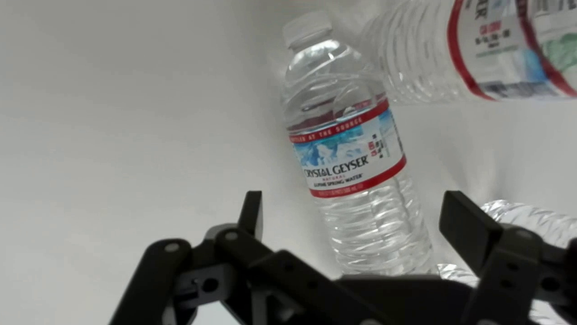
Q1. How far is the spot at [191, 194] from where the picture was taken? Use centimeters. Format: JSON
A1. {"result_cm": 22.1}

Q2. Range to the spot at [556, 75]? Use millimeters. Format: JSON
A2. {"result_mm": 113}

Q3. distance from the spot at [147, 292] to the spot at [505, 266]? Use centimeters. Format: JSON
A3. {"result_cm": 9.7}

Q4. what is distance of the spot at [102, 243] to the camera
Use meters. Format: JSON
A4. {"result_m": 0.209}

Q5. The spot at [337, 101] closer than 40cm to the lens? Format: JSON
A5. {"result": true}

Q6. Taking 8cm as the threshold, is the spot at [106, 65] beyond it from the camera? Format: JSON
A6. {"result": true}

